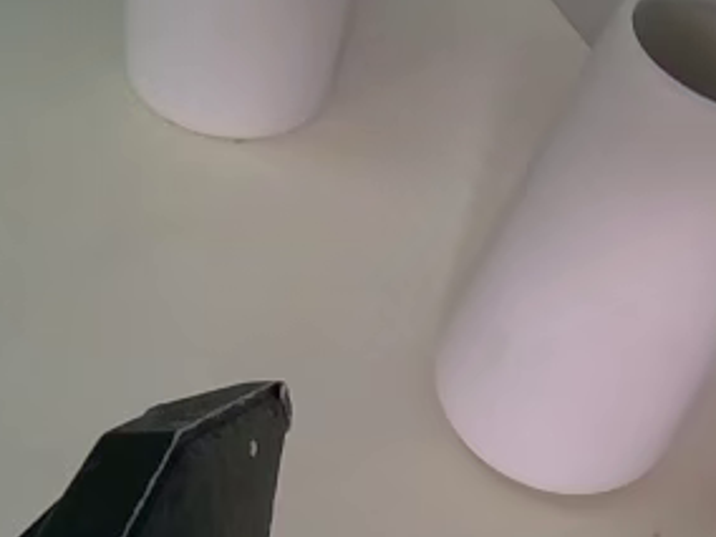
I want to know how far the spot at pixel 606,321 is from the camera.
A: 24.9 cm B: 16.2 cm C: 10.5 cm D: 6.9 cm
A
How far away does the spot at pixel 502,13 sit from the point where this was shot?
A: 466.8 cm B: 102.2 cm C: 218.4 cm D: 47.8 cm
D
Tell me the distance from the camera to the spot at pixel 613,392.
A: 26.1 cm B: 50.3 cm
A
From where this photo was taken, how far away is the spot at pixel 518,470?
A: 6.1 cm B: 10.2 cm C: 17.2 cm D: 29.0 cm
D
When you look at this photo, can you tell me which of the two, the spot at pixel 288,1 or the spot at pixel 56,520, is positioned farther away from the camera that took it?
A: the spot at pixel 56,520 B: the spot at pixel 288,1
B
What is the direct line distance between the spot at pixel 606,321 and the spot at pixel 472,137?
A: 17.7 cm B: 2.2 cm C: 8.8 cm D: 4.4 cm
A
What depth does the camera see the spot at pixel 472,137 at?
A: 75.8 cm B: 139.9 cm C: 22.3 cm D: 41.1 cm
D
